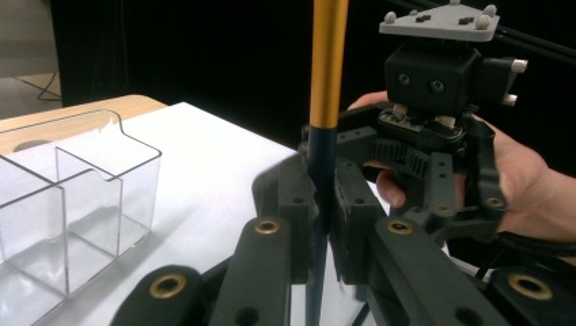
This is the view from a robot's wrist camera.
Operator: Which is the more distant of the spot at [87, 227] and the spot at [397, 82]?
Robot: spot at [87, 227]
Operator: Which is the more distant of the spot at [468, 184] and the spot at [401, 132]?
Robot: spot at [401, 132]
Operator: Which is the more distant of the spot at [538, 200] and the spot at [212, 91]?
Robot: spot at [212, 91]
